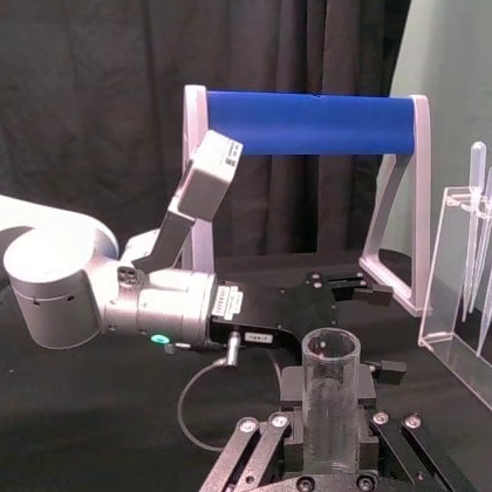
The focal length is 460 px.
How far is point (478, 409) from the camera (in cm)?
43.9
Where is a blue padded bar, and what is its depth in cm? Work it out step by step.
Position in the image: (274, 123)
Edges: (310, 95), (310, 154)
Size in pixels = 154 − 95 = 59 px
Physical size ≈ 6.7 cm
Depth = focal length × physical size ÷ size in pixels = 460 × 6.7 ÷ 59 = 52.2 cm
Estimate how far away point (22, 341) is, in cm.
51.2
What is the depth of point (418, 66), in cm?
123.0
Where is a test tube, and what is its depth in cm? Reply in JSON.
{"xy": [329, 348], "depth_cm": 14.7}
